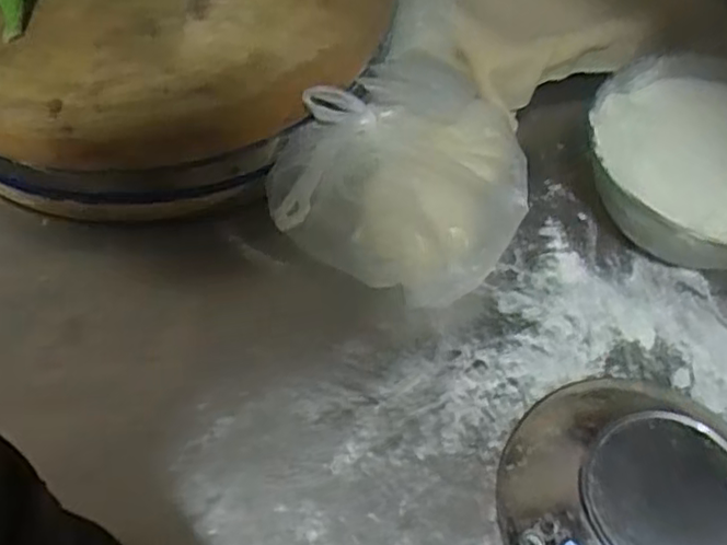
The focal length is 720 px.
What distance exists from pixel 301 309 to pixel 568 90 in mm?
336

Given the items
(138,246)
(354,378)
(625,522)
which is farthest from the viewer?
(138,246)

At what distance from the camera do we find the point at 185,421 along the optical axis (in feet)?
1.75

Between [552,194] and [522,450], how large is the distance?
0.24 m

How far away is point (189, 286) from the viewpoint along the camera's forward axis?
597mm

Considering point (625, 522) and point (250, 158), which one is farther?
point (250, 158)

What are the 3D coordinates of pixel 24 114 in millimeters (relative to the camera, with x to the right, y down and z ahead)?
(-253, -118, 537)

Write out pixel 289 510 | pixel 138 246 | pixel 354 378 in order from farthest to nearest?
1. pixel 138 246
2. pixel 354 378
3. pixel 289 510

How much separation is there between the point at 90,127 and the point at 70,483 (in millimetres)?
258

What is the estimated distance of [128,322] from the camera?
0.58 meters

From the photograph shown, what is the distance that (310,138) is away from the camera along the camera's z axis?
57.5cm

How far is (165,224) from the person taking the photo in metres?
0.62

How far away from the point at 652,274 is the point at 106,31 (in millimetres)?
486

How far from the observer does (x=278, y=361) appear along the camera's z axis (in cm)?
56.2

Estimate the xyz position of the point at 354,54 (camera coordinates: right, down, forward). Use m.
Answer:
(-0.008, -0.177, 0.584)

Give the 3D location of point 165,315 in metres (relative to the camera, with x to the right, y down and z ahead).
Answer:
(-0.160, 0.035, 0.582)

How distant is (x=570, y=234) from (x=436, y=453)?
9.01 inches

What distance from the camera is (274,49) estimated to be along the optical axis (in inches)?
22.70

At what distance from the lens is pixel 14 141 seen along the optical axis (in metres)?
0.54

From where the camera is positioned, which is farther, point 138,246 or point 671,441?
point 138,246

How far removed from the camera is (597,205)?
25.00 inches

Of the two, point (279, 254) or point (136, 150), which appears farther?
point (279, 254)

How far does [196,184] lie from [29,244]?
157 millimetres
